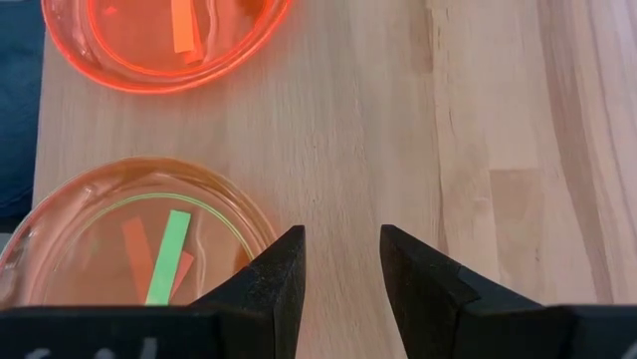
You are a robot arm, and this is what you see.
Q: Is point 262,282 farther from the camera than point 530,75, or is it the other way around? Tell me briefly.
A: Point 530,75, by depth.
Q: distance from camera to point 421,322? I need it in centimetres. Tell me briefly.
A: Looks like 7.5 centimetres.
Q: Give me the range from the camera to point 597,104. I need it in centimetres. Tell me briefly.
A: 31.2 centimetres or so.
